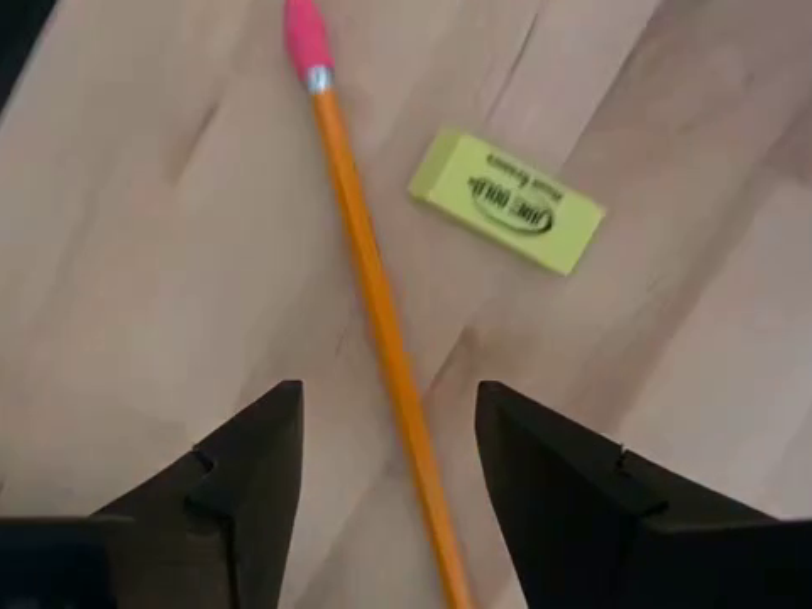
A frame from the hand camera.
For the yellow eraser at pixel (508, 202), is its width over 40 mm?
nope
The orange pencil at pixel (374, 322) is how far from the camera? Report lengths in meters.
approximately 0.152 m
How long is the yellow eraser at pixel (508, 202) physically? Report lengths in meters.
approximately 0.049 m
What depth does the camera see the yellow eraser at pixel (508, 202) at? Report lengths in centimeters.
approximately 14.7 cm
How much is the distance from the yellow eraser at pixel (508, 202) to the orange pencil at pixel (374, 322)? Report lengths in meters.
approximately 0.048 m
